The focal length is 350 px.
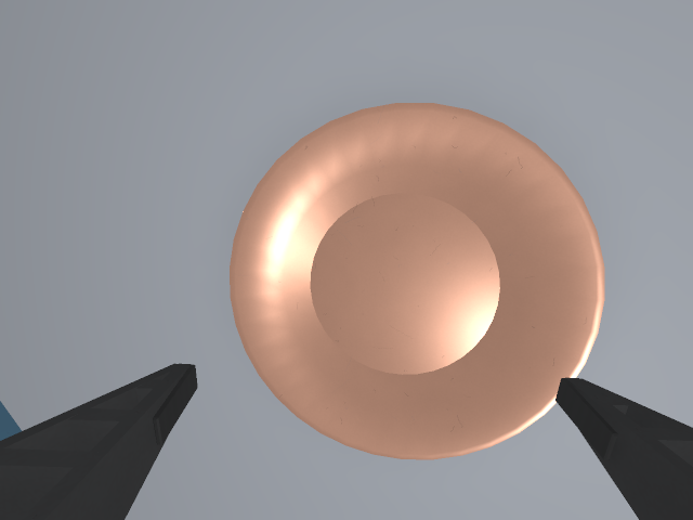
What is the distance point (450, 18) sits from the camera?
14.9 centimetres

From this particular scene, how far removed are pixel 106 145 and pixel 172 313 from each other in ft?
0.321

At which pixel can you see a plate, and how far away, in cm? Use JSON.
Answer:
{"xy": [416, 281], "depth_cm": 16.8}

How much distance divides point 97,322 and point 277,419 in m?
0.124

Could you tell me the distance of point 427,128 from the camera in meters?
0.142

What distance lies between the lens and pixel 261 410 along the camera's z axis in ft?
0.663

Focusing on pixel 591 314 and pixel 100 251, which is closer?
pixel 591 314

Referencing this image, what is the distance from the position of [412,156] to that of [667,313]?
0.135 metres

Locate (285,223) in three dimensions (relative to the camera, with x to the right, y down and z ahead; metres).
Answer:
(-0.029, -0.017, 0.165)

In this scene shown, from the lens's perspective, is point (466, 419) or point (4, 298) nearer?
point (466, 419)

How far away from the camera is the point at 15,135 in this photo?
196mm

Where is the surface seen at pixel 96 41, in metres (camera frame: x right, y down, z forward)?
(-0.128, -0.112, 0.177)

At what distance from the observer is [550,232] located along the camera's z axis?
144 mm

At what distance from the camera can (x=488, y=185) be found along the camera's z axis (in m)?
0.148

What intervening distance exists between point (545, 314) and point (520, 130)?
0.267 ft

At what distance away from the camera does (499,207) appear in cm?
15.0

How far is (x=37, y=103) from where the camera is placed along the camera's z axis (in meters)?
0.190

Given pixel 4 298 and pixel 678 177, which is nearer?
pixel 678 177
